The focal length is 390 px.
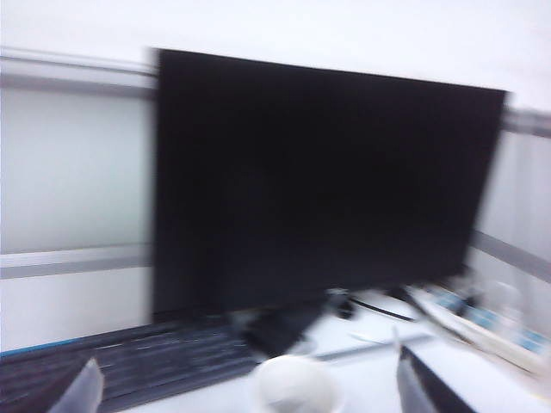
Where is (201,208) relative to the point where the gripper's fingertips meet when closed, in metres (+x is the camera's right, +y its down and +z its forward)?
(-0.088, -0.037, 0.369)

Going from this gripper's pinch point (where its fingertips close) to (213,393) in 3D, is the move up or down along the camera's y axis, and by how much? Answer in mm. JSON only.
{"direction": "down", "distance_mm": 197}

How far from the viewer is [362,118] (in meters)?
0.51

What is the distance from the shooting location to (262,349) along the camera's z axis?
564 millimetres

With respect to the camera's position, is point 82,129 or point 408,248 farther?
point 408,248

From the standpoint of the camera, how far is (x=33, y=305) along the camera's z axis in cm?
59.0

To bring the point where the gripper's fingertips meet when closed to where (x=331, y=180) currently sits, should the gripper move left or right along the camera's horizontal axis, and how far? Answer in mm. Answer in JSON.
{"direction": "right", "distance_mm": 75}

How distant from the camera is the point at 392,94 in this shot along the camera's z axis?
0.52 meters

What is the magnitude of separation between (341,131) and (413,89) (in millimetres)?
121

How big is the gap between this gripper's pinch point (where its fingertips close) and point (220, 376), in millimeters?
443

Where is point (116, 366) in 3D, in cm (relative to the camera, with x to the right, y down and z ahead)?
(-20.6, 19.8, 48.7)

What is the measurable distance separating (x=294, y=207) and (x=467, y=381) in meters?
0.36

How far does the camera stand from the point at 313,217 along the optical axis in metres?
0.53

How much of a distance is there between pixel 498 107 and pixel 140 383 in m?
0.63

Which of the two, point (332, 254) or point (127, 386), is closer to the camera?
point (127, 386)

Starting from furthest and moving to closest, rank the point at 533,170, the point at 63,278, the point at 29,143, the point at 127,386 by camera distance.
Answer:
the point at 533,170
the point at 63,278
the point at 29,143
the point at 127,386

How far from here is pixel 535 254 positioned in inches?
30.69

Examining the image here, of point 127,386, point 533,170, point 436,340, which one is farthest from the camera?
point 533,170

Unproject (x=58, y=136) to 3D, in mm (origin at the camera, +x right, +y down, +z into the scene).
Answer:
(-318, -101, 559)

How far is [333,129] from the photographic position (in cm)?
50.1

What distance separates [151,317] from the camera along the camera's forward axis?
487 millimetres

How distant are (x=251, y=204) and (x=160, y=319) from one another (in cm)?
18.5

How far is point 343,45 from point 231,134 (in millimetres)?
360

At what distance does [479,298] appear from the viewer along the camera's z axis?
2.766ft

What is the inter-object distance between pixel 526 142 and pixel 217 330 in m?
0.70

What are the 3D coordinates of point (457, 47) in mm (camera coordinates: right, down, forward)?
(354, -324, 796)

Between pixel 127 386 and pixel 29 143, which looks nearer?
pixel 127 386
